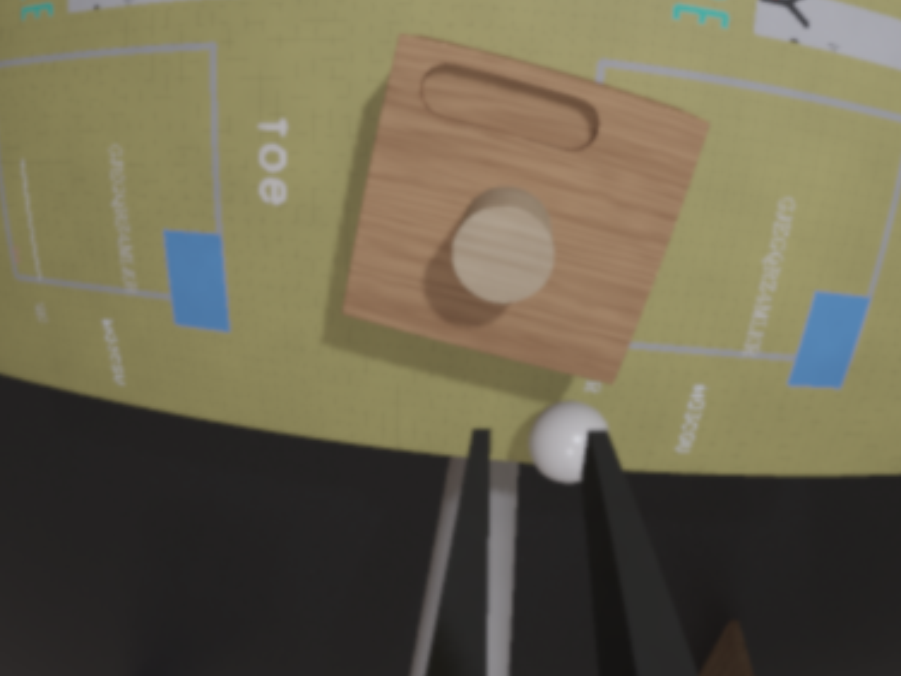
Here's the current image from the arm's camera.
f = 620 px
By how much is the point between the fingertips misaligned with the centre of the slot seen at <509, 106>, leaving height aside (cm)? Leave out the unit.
4.5

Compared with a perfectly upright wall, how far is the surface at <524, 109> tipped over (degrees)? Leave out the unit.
90

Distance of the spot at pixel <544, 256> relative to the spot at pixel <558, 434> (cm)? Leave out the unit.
11.9

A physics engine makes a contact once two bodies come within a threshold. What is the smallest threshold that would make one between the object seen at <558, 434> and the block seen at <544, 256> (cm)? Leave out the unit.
3.4

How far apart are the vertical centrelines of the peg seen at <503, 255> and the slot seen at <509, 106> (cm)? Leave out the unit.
4.8

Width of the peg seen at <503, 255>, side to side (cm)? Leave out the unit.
3.5

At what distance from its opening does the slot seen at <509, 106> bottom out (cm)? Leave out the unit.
0.7

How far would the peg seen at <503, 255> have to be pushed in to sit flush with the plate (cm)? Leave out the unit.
3.0

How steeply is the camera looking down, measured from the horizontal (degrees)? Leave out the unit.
62

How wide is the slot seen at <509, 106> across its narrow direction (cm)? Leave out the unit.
2.1

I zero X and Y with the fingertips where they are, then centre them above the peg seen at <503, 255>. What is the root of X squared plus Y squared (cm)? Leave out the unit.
1.1

